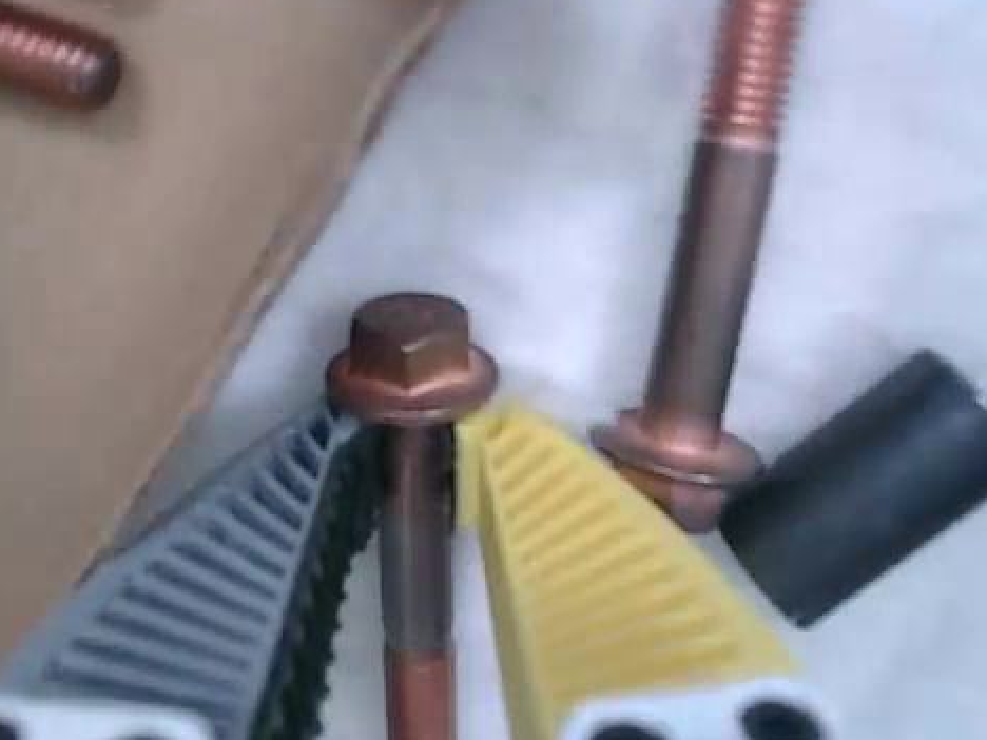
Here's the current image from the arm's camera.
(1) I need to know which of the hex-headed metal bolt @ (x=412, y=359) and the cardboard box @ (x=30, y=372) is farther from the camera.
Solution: It's the cardboard box.
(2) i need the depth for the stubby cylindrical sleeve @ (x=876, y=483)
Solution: Somewhere near 13.3 centimetres.
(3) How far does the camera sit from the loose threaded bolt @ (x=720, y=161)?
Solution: Estimated at 12.7 centimetres.
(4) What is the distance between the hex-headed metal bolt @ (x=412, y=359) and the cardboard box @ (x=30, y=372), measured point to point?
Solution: I'd say 7.6 centimetres.
